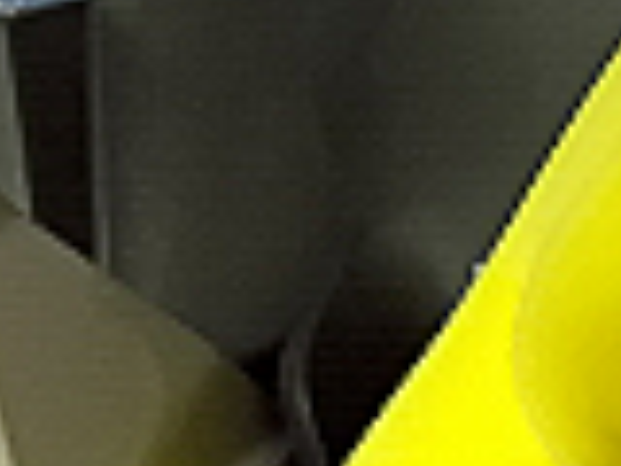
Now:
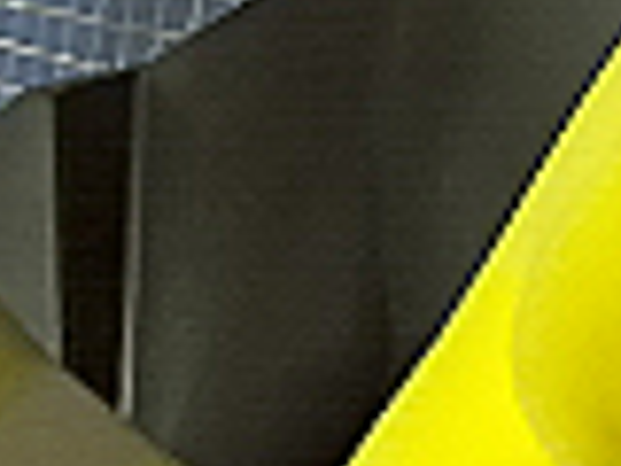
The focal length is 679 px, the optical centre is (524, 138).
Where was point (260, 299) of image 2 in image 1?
[220, 201]
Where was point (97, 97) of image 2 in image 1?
[46, 26]
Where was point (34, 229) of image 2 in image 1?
[1, 153]
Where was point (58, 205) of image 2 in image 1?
[22, 129]
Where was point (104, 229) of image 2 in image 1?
[69, 151]
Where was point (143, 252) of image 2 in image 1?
[109, 171]
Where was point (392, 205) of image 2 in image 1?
[330, 96]
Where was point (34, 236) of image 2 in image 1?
[2, 160]
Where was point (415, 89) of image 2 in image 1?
out of view
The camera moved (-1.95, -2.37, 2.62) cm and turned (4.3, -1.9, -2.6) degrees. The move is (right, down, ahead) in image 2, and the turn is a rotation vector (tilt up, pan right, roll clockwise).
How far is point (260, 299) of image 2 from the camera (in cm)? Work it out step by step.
In image 1: (220, 201)
Lens distortion: small
With the camera's turn undone = (220, 201) rotated by (-4.3, 1.9, 2.6) degrees = (240, 238)
Shift in y = 238 - 299 = -61 px
Pixels from centre = 238 - 138 = 100 px
Depth = (focal length × move down - pixels from centre × move ahead) / shift = (679 × (-2.37) - 100 × 2.62) / (-61) = (-1609.23 - 262) / (-61) = -1871.23 / (-61) = 30.7 cm
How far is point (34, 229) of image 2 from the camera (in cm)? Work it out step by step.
In image 1: (1, 153)
Lens distortion: small
With the camera's turn undone = (1, 153) rotated by (-4.3, 1.9, 2.6) degrees = (33, 180)
Shift in y = 180 - 229 = -49 px
Pixels from centre = 180 - 138 = 42 px
Depth = (focal length × move down - pixels from centre × move ahead) / shift = (679 × (-2.37) - 42 × 2.62) / (-49) = (-1609.23 - 110.04) / (-49) = -1719.27 / (-49) = 35.1 cm
